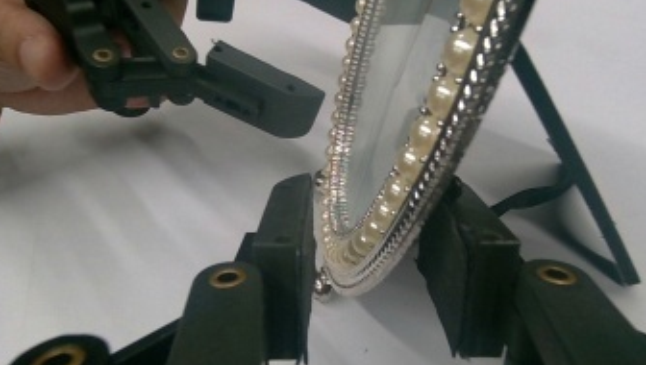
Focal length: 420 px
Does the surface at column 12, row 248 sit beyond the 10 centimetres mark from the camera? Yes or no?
Yes.
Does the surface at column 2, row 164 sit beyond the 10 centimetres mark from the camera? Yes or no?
Yes.
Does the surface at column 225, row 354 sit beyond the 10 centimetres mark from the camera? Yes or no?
No.
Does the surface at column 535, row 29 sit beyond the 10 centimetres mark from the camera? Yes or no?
Yes.
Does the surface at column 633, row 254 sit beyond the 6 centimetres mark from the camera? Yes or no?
Yes.
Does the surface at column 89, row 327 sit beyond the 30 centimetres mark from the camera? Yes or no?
No.
